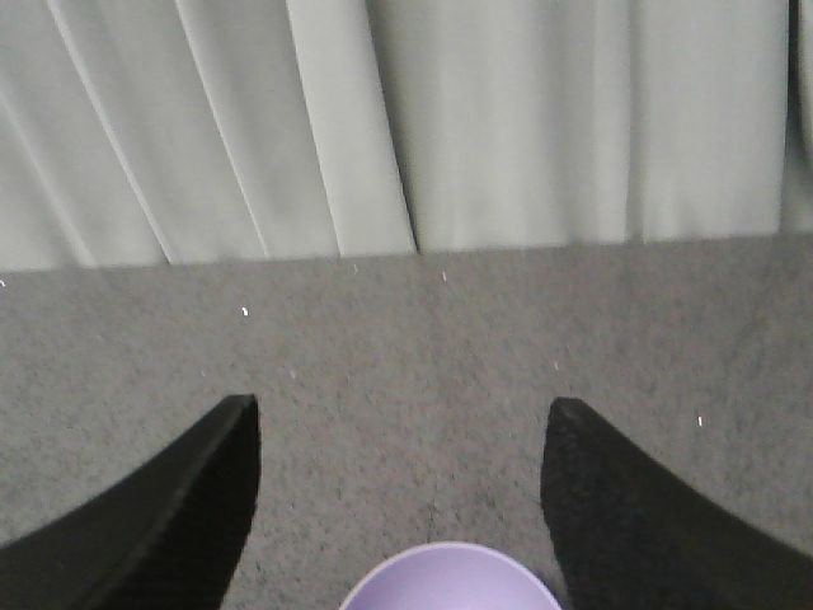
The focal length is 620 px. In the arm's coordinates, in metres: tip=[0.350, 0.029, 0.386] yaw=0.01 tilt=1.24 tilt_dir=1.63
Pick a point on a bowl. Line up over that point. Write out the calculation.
Bowl: at (446, 578)
Spot straight below the gripper: below the picture
Offset right in the picture ~ -0.008 m
Offset up in the picture ~ 0.103 m
Picture right, in the arm's axes = (cos(yaw), sin(yaw)) = (cos(0.01), sin(0.01)) = (1.000, 0.010)
Picture up, in the arm's axes = (-sin(yaw), cos(yaw)) = (-0.010, 1.000)
Move = offset right * picture right + offset up * picture up = -0.008 * (1.000, 0.010) + 0.103 * (-0.010, 1.000) = (-0.009, 0.103) m
New position = tip + move = (0.350, 0.029) + (-0.009, 0.103) = (0.341, 0.132) m
Distance to move = sqrt((-0.009)**2 + 0.103**2) = 0.103 m
Lined up before moving (within 0.02 m)? 0.103 >= 0.02, so no
